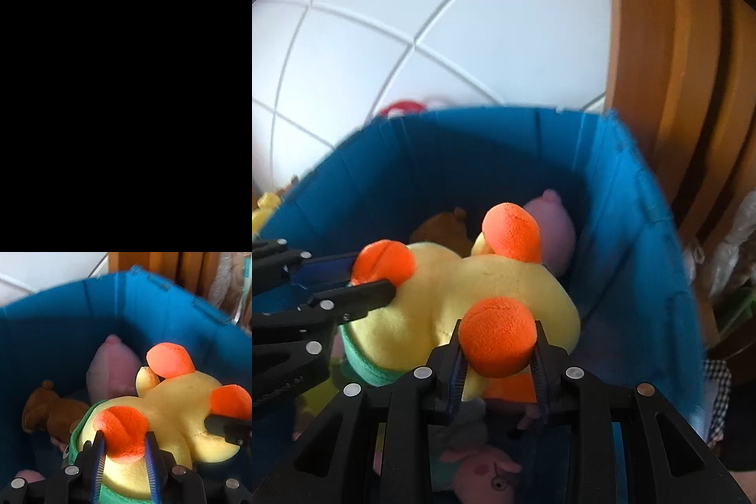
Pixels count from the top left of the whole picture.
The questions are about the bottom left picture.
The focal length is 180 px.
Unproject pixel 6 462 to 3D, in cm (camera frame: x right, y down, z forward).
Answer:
(-20.5, 14.1, 23.2)

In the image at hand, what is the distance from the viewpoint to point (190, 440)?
5.27 inches

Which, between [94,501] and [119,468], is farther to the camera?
[119,468]

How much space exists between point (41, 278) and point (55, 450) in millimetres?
483

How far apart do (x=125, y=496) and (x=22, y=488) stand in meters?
0.071

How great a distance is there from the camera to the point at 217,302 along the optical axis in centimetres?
76.7

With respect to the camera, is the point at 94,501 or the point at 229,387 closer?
the point at 94,501

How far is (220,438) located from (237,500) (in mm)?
84

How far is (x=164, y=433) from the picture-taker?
128 millimetres

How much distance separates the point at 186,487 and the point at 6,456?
1.014 feet

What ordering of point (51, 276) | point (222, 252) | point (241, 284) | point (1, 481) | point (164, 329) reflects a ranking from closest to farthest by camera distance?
point (1, 481) < point (164, 329) < point (51, 276) < point (222, 252) < point (241, 284)

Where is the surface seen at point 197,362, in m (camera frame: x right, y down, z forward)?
(0.112, -0.025, 0.264)

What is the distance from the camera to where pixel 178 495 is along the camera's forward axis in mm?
63

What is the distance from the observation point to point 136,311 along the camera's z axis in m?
0.372

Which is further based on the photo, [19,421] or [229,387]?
[19,421]

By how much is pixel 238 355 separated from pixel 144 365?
24.0 centimetres

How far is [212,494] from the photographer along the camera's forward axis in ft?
0.199

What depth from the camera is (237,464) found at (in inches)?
8.76

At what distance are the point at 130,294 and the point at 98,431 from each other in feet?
1.090

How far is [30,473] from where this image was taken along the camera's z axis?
21.9cm

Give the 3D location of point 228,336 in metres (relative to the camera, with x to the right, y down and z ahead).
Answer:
(0.130, -0.055, 0.199)

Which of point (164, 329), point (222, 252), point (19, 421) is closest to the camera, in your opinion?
point (164, 329)

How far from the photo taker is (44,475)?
13.11 inches
